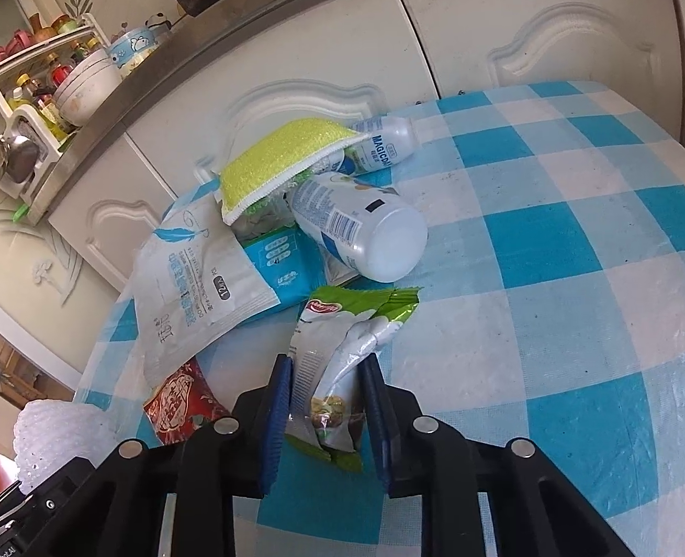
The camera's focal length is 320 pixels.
**Which of the plastic bottle at x=359, y=229 and the yellow sponge at x=276, y=157 is at the greater distance from the camera?**
yellow sponge

**Which of the spot at x=81, y=235 and the spot at x=314, y=266 is at the greater distance from the camera?**
spot at x=81, y=235

**Which of the spot at x=339, y=480 and the spot at x=262, y=412 is at the greater distance from the camera?**
spot at x=339, y=480

**Which of the spot at x=356, y=279 and the spot at x=419, y=515 is at the greater distance from the camera?**
spot at x=356, y=279

**How far does the camera sit from the spot at x=139, y=188 (millimeters)? Number only.**
439

**Now find how far the plastic bottle at x=359, y=229 is from the spot at x=262, y=412. Answer in millimeters. Number only.**
81

